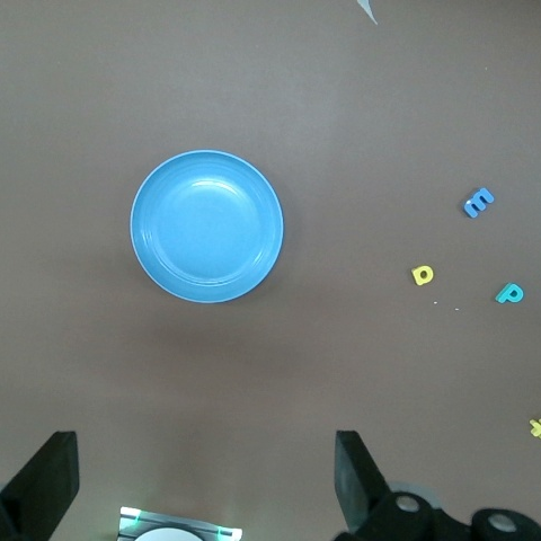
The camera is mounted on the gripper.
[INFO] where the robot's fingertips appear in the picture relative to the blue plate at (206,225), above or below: below
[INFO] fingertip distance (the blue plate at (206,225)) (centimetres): 43
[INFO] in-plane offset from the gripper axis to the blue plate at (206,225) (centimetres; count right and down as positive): (-3, -9)
